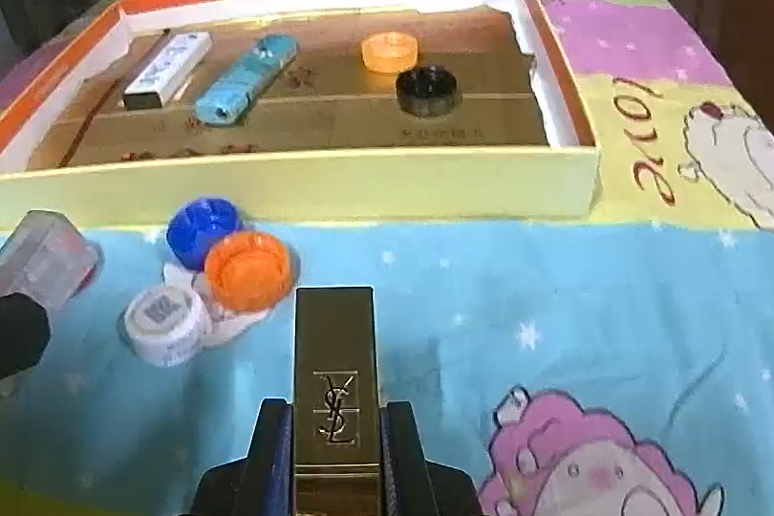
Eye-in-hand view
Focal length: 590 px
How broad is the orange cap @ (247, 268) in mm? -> 32 mm
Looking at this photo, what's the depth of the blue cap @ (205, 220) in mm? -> 227 mm
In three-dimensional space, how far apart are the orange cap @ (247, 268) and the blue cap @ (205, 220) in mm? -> 31 mm
